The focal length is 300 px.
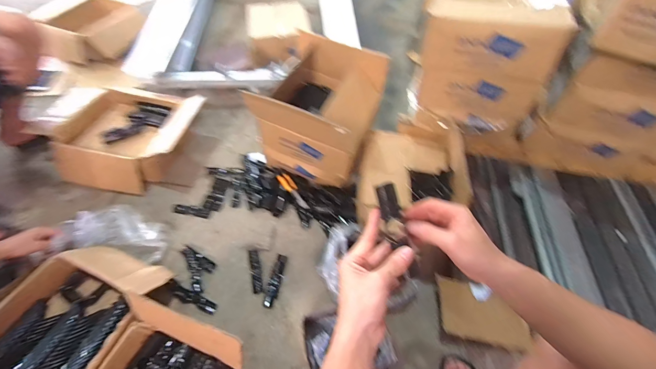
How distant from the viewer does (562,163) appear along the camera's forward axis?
101.3 cm

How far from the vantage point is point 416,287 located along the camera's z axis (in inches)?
32.62

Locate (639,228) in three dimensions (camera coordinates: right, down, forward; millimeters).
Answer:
(976, 139, 944)

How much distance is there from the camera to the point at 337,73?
1.003 m

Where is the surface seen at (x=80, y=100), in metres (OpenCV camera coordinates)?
(-0.916, -0.310, 1.117)

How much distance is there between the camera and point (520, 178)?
1.036 metres

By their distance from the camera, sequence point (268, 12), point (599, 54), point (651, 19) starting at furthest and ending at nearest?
point (268, 12)
point (599, 54)
point (651, 19)

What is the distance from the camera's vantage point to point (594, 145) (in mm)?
879

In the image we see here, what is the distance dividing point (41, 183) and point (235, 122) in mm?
727

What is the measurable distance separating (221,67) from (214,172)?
408 millimetres

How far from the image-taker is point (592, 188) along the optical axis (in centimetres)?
101.3

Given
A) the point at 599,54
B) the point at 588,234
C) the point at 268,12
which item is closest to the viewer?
the point at 599,54

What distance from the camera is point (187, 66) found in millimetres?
1369

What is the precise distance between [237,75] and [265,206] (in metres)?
0.560

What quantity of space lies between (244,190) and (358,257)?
736 mm

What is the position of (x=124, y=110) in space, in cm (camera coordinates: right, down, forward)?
(-76.6, -27.8, 113.6)

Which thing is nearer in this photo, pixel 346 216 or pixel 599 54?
pixel 599 54

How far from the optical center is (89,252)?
0.824 metres

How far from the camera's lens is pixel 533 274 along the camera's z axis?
38.0 cm

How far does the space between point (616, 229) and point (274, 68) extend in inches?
50.92

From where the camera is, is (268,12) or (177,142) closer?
(177,142)

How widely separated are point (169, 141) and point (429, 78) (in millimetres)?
837

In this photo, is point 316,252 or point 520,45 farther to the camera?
point 316,252
